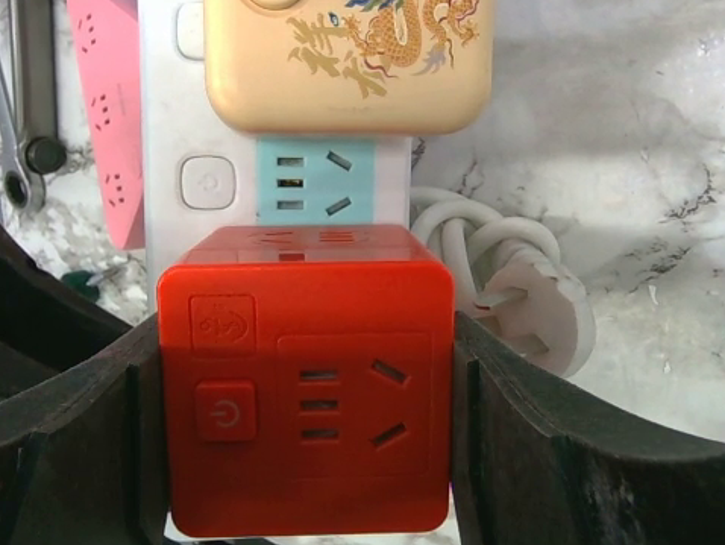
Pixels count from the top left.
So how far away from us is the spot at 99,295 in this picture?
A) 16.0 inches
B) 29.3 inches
A)
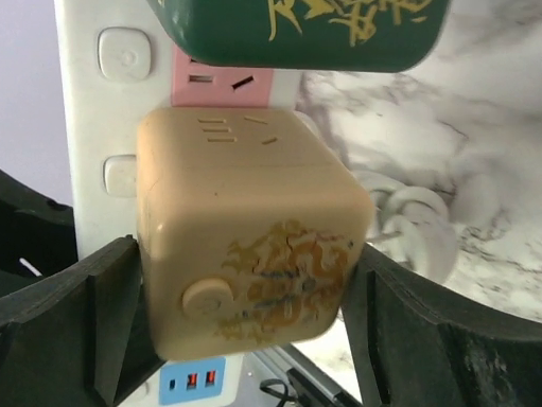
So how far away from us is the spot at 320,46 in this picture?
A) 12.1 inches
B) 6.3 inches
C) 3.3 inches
C)
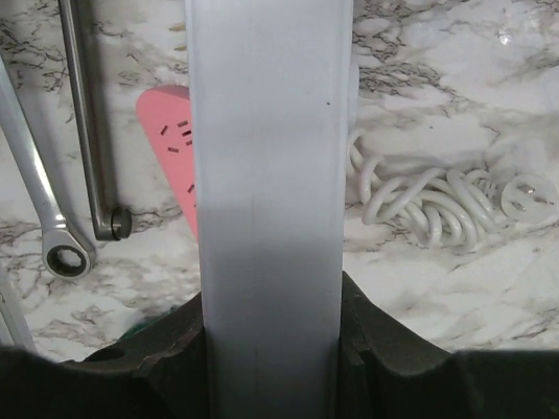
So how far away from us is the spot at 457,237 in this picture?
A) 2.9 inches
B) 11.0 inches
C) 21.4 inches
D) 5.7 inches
B)
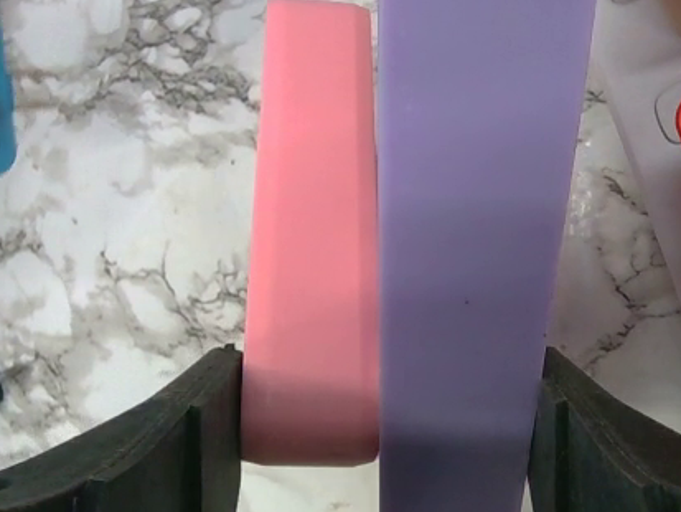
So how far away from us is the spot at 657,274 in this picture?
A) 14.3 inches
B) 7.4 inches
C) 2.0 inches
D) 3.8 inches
B)
